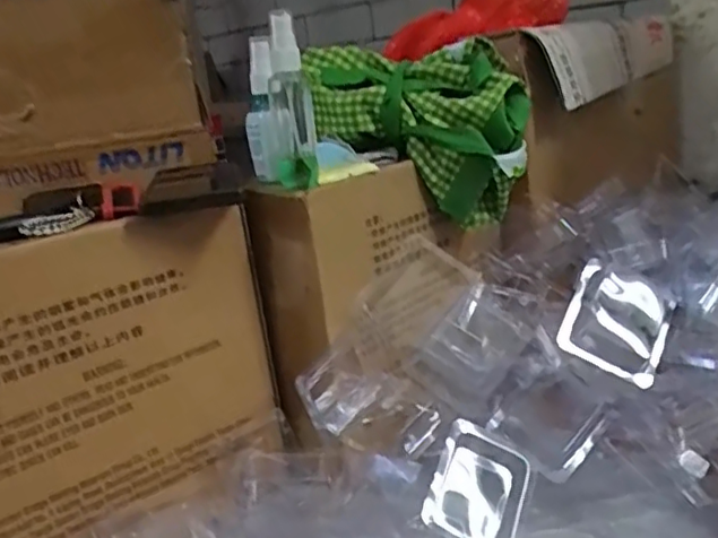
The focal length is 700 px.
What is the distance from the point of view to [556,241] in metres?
0.652

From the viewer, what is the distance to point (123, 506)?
0.540 metres

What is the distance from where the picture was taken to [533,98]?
2.323ft

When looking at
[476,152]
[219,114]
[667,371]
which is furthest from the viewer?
[219,114]

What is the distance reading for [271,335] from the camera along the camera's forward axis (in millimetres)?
621

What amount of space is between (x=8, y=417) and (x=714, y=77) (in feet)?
2.908

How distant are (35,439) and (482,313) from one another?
1.262 ft

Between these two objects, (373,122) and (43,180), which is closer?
(373,122)

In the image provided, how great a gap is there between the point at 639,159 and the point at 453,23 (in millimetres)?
309

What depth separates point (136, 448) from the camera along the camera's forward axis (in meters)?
0.541

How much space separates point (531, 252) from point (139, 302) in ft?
1.163

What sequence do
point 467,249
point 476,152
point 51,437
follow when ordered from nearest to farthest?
point 51,437
point 476,152
point 467,249

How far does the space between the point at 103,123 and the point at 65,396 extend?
13.26 inches

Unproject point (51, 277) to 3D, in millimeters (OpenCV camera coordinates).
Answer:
(-211, 6, 476)

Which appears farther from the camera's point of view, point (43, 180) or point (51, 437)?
point (43, 180)

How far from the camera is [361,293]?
577 millimetres

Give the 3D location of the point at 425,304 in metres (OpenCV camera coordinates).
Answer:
(0.065, 0.035, 0.675)

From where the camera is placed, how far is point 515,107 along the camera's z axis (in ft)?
2.048

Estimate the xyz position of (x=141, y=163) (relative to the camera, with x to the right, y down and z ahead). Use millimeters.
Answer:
(-227, -111, 727)

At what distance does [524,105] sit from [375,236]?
0.183m

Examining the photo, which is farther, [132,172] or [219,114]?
[219,114]

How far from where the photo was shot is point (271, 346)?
61.7 cm

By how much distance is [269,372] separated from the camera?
24.20 inches
